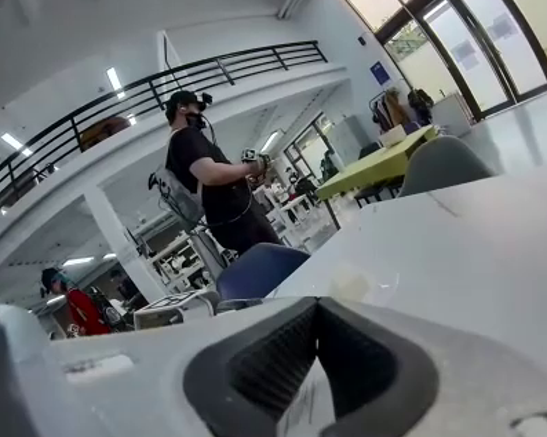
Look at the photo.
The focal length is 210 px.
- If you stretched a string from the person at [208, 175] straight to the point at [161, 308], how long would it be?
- 77.5 centimeters
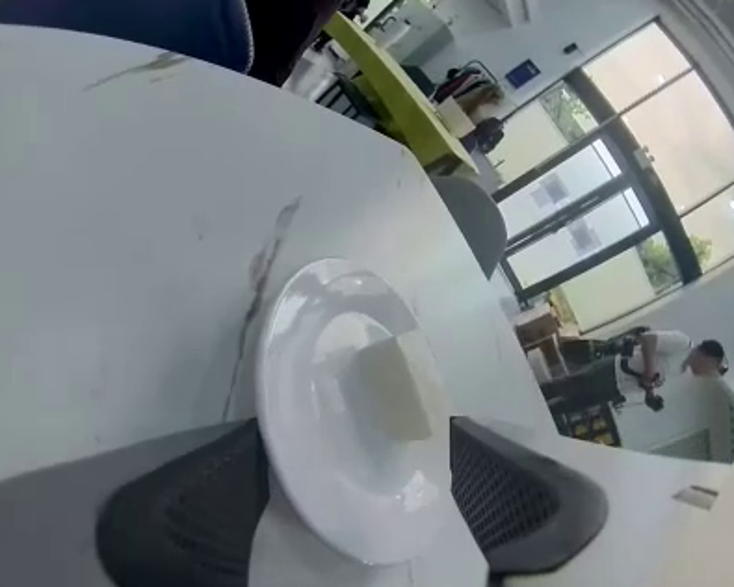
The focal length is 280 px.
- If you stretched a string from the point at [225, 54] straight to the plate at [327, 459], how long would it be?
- 59.2 centimeters
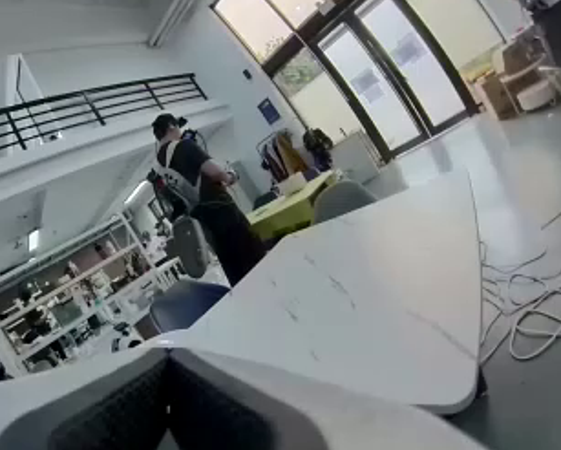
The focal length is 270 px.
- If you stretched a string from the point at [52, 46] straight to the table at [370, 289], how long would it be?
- 525.7 centimeters
